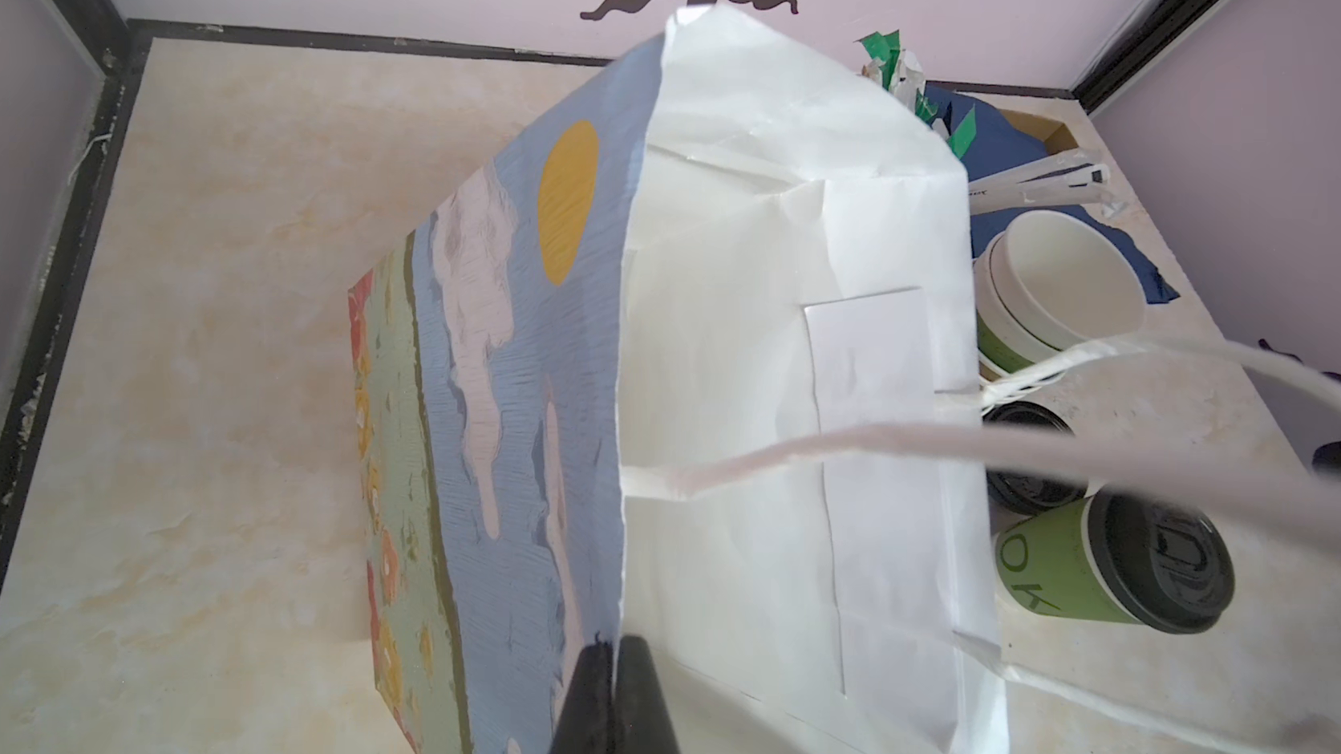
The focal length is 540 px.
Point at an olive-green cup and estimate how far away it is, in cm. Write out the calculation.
Pixel: (1115, 557)
Opposite edges: (1106, 620), (1124, 494)
Size in the image = √((1124 − 1106)² + (620 − 494)²) = 127 px
Physical size ≈ 7.9 cm
Depth = focal length × physical size / size in the image = 540 × 7.9 / 127 = 33.6 cm
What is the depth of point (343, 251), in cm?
45.0
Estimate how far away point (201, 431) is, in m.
0.376
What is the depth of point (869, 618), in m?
0.184
